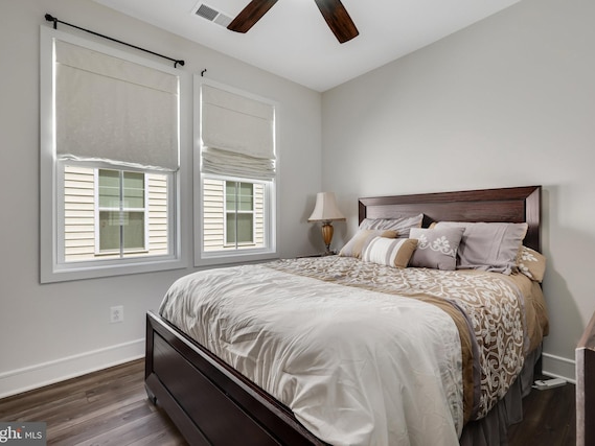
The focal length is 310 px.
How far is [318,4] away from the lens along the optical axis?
1.92m

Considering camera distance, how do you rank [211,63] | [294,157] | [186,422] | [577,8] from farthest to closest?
[294,157]
[211,63]
[577,8]
[186,422]

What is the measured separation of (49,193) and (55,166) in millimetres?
214

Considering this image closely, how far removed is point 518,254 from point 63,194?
3.30 m

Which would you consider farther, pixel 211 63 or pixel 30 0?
pixel 211 63

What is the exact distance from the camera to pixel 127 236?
2.67 m

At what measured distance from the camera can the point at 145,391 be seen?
2.07 m

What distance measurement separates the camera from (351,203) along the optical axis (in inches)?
145

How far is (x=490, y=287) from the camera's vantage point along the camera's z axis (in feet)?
5.12

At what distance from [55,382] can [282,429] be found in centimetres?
217

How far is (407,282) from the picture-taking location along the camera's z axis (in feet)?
5.58

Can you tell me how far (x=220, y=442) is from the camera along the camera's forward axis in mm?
1237

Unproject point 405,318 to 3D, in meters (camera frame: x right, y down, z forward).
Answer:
(0.38, 0.34, 1.07)

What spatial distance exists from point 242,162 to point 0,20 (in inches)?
76.1

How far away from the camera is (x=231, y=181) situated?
3.31 meters

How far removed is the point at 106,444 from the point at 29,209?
5.27 feet

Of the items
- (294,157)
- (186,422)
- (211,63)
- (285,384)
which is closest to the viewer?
(285,384)

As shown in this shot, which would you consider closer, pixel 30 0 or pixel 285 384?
pixel 285 384

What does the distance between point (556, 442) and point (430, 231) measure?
1371mm

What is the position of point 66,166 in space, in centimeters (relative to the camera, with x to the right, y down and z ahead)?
(-174, -43, 238)

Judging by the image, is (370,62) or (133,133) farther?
(370,62)

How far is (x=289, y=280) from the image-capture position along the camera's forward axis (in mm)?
1729

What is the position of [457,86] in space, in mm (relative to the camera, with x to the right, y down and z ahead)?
(1424, -1216, 2663)
